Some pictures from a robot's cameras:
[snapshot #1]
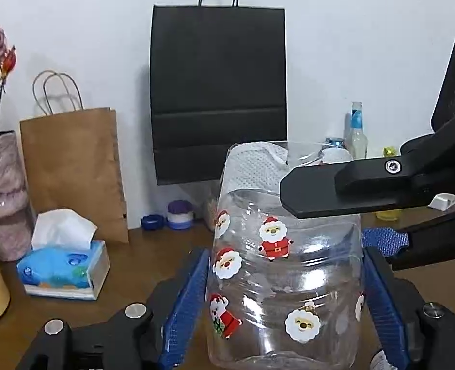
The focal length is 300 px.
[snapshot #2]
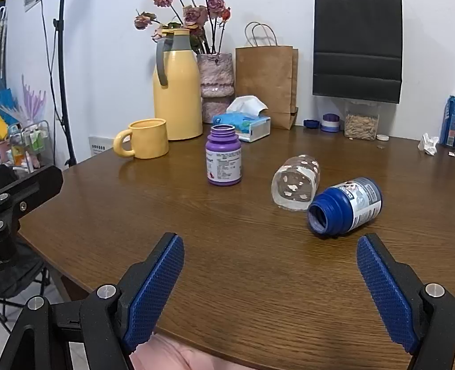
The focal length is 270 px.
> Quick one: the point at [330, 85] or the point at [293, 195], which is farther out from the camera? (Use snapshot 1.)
the point at [330, 85]
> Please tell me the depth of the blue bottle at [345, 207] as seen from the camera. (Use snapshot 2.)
about 30.6cm
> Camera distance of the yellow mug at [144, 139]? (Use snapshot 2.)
about 60.2cm
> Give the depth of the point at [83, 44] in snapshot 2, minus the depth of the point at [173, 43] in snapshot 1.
72.2cm
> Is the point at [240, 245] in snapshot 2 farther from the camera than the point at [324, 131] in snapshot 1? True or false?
false
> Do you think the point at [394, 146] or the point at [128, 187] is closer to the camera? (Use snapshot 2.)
the point at [128, 187]
